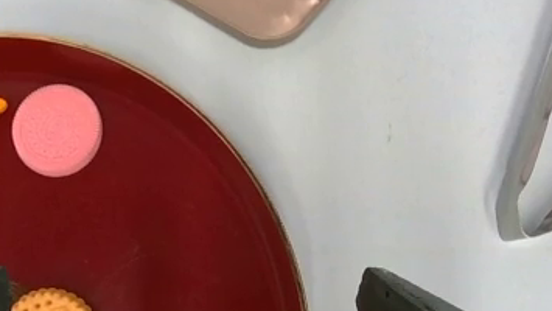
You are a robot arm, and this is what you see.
If the arm reached for the image centre instead of the pink cookie, which way would it need to shift to reach the pink cookie, left or right? Answer: left
Which direction of camera yaw, right or left, would take the pink cookie farther from the middle of the image? Answer: right
